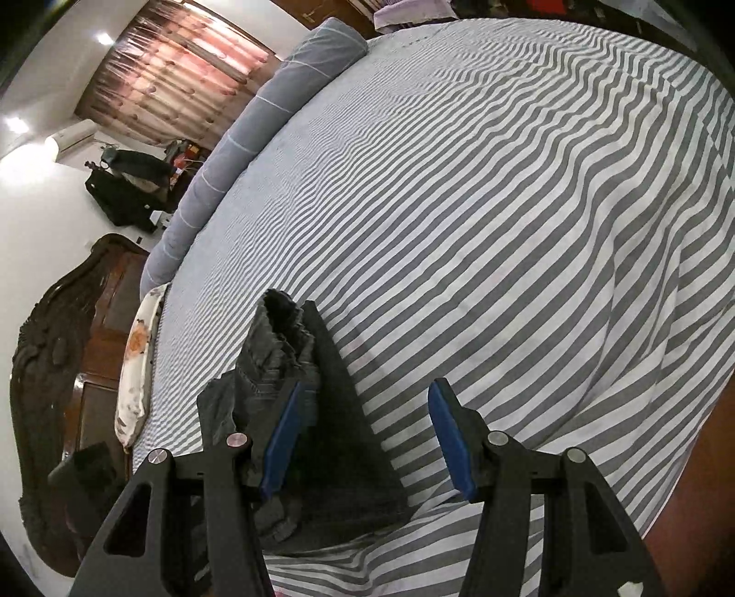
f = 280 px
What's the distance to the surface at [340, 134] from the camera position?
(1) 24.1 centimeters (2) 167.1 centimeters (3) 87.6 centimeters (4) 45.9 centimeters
4
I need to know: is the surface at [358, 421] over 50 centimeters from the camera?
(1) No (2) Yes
1
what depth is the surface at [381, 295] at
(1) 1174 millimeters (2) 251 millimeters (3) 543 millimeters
2
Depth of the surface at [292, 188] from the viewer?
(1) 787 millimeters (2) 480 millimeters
2
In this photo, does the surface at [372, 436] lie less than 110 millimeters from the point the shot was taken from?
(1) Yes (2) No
2
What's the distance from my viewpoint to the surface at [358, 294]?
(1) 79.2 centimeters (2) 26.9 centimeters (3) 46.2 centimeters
2
